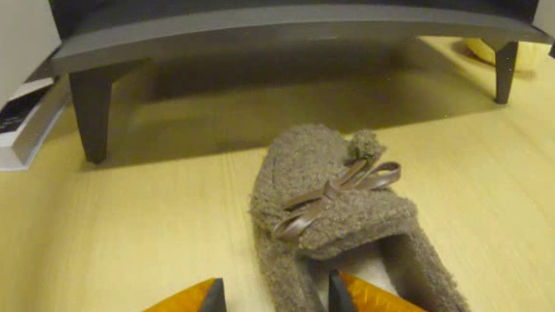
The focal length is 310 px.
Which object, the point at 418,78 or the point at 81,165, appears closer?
the point at 81,165

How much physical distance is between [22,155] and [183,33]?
205 mm

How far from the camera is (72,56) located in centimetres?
15.4

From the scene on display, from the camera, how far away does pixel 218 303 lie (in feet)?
0.407

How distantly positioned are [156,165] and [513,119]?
0.368 m

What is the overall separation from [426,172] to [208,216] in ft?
0.547

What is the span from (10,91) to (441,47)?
515mm

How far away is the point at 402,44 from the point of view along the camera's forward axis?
40.2cm

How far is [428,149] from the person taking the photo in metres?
0.243

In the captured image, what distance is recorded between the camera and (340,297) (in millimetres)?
121

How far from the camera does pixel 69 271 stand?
155 mm

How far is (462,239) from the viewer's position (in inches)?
7.02

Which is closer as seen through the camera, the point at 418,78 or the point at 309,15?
the point at 309,15

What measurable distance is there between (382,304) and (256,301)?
2.90 inches

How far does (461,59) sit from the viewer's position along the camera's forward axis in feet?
1.237

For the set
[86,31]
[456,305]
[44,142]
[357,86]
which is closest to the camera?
[456,305]

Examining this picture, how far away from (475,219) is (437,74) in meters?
0.232

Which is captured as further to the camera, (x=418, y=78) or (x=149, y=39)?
(x=418, y=78)

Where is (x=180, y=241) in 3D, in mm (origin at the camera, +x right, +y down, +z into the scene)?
(-60, 61, 180)

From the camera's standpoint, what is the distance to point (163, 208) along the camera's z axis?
0.197 metres

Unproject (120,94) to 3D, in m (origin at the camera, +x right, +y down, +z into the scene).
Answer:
(-0.172, -0.074, 0.300)

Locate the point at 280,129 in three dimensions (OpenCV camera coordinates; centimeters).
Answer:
(0.2, -2.4, 25.5)

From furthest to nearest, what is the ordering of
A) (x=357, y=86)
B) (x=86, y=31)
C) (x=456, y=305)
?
(x=357, y=86) → (x=86, y=31) → (x=456, y=305)
